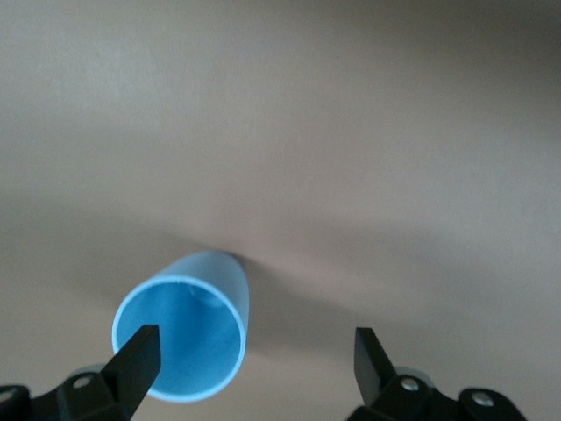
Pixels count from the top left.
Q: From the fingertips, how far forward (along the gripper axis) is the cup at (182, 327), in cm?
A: around 9.8 cm
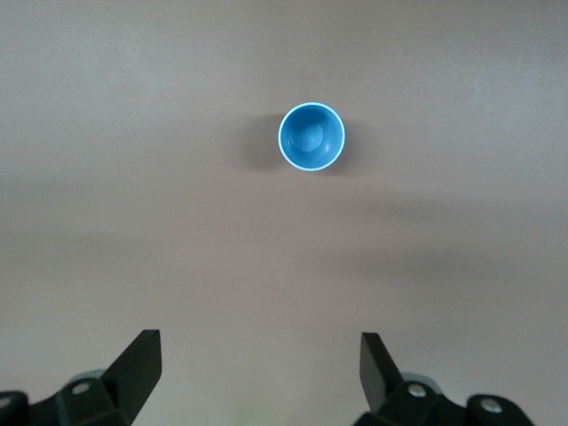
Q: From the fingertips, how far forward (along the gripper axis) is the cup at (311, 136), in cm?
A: around 35.6 cm
